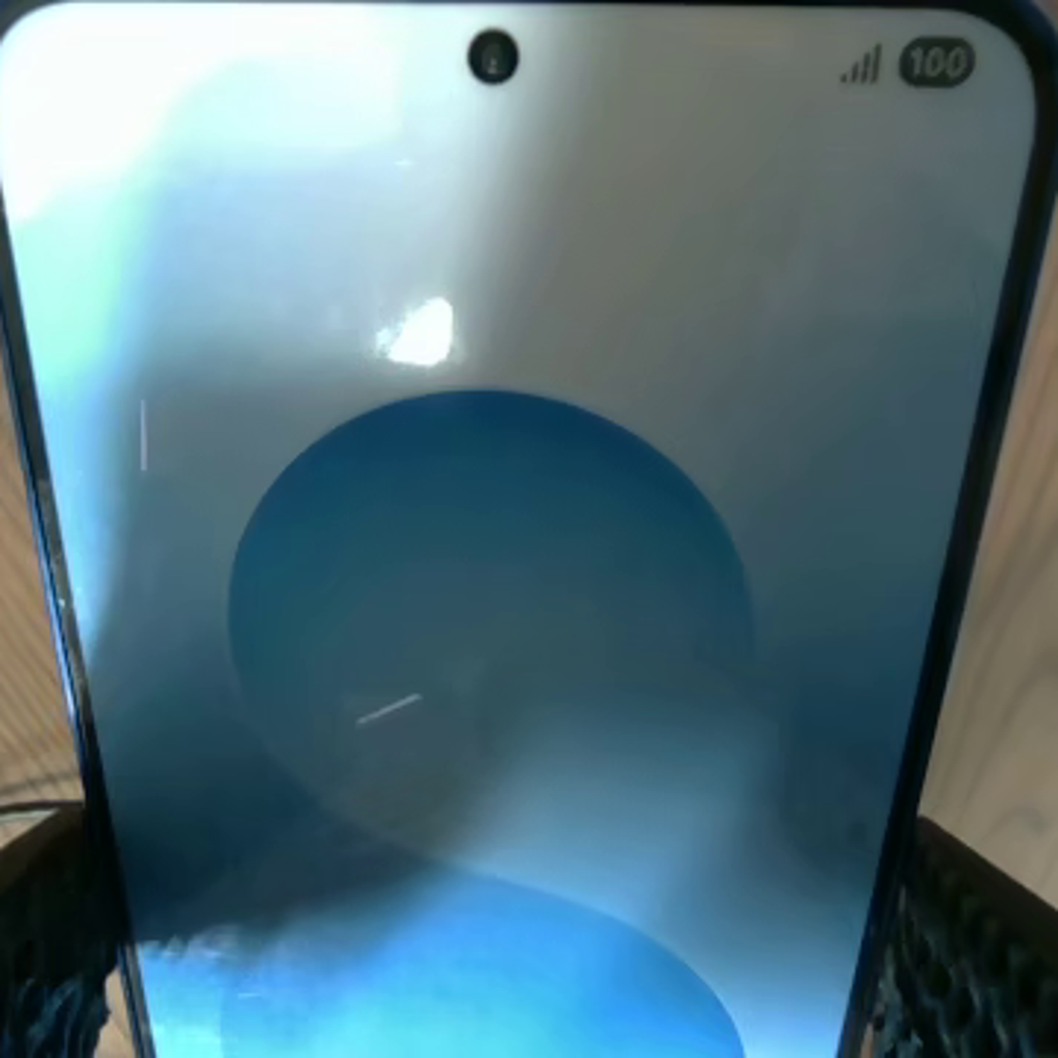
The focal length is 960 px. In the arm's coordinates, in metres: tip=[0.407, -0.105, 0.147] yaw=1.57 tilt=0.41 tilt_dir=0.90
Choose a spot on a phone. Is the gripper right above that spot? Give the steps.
Phone: at (512, 295)
Where the gripper would land: (494, 868)
Gap right in the picture ≈ 0.006 m
Gap up in the picture ≈ 0.055 m
Picture right, in the arm's axes = (cos(yaw), sin(yaw)) = (cos(1.57), sin(1.57)) = (0.001, 1.000)
Picture up, in the arm's axes = (-sin(yaw), cos(yaw)) = (-1.000, 0.001)
Move = gap right · picture right + gap up · picture up = 0.006 · (0.001, 1.000) + 0.055 · (-1.000, 0.001) = (-0.055, 0.006) m
Goal = tip + move = (0.407, -0.105) + (-0.055, 0.006) = (0.352, -0.099) m
Length of the move = √((-0.055)² + 0.006²) = 0.055 m
Lined up (within 0.02 m)? 0.055 ≥ 0.02, so no
